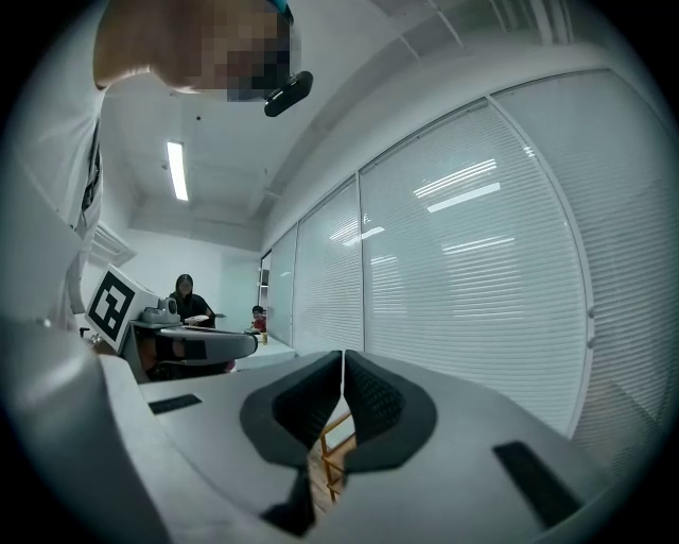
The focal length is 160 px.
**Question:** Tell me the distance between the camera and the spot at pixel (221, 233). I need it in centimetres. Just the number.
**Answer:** 290

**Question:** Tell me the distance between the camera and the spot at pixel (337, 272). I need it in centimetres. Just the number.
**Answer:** 124

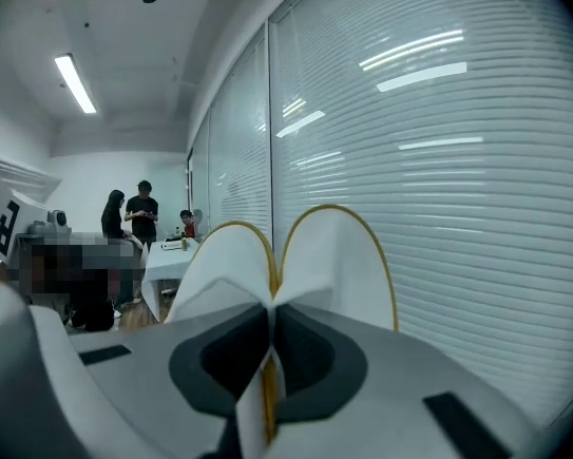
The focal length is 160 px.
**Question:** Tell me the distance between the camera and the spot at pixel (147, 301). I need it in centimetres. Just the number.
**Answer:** 98

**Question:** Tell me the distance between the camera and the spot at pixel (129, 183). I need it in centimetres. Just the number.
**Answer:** 209

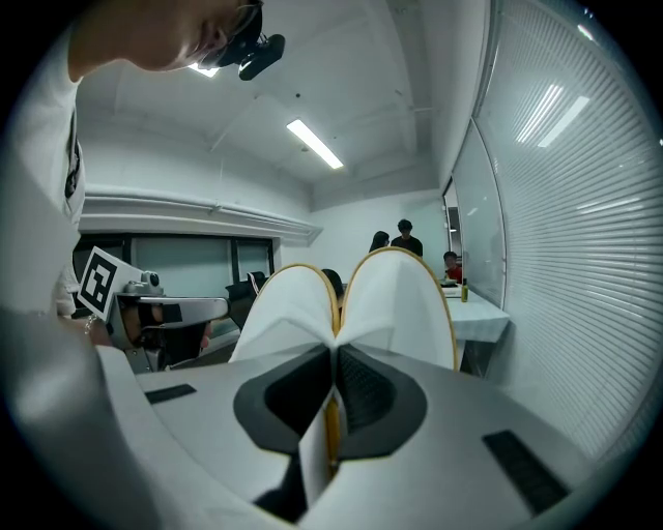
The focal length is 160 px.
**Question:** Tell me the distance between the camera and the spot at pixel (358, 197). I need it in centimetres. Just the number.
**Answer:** 322

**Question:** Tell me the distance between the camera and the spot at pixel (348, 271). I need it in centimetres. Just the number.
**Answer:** 339

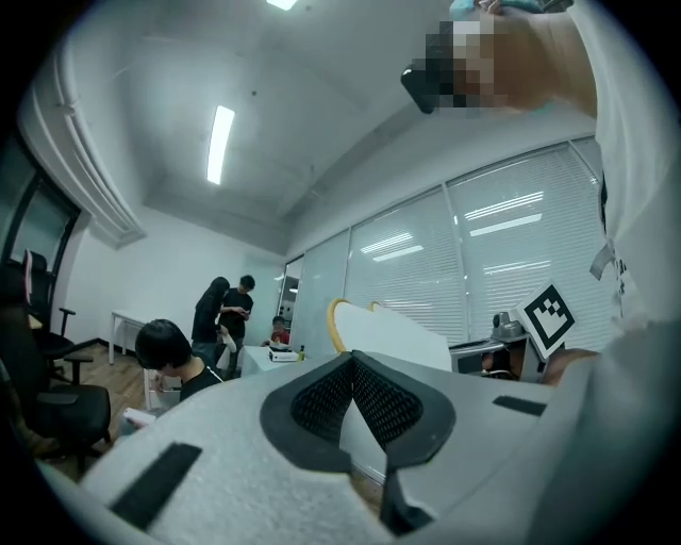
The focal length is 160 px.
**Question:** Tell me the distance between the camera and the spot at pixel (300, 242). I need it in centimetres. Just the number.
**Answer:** 284

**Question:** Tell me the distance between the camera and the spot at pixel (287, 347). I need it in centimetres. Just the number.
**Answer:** 157

